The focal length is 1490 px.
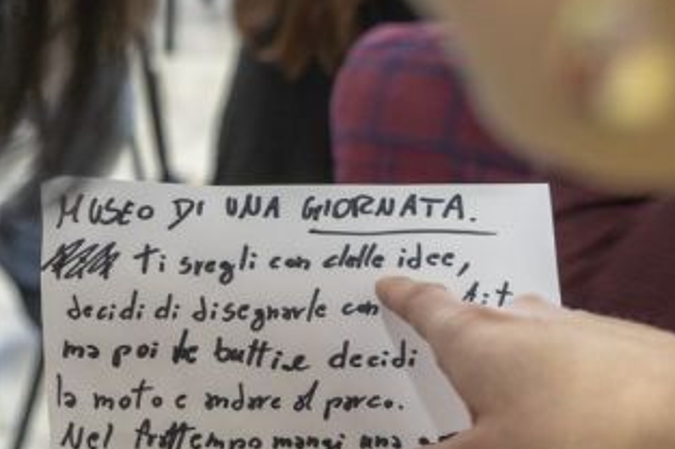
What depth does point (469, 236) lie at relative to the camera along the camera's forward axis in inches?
27.0

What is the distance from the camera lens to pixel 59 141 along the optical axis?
0.43 m

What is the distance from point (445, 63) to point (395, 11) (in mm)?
380

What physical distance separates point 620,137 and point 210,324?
0.40 meters

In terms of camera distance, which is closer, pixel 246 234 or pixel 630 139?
pixel 630 139

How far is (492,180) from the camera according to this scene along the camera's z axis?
0.92 m

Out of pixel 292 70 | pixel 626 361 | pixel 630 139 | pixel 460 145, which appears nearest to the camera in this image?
pixel 630 139

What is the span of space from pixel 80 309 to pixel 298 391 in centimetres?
10

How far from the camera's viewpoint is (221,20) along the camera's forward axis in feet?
12.7

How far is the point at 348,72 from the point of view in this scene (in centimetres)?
98

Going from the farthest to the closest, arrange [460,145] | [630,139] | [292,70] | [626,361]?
[292,70]
[460,145]
[626,361]
[630,139]

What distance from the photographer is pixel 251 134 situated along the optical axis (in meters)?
1.37

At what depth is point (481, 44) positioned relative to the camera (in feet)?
0.93

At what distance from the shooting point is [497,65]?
281mm

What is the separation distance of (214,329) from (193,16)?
336 cm

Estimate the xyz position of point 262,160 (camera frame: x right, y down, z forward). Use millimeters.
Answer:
(-69, -58, 1363)

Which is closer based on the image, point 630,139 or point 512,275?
point 630,139

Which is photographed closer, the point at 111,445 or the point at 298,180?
the point at 111,445

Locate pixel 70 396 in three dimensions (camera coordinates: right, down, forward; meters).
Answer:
(-0.12, 0.08, 0.65)

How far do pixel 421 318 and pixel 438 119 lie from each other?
11.8 inches

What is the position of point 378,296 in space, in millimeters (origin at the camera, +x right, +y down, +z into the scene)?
(18, 32, 670)

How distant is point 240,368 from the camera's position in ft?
2.15

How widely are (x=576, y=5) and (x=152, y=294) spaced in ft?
1.34
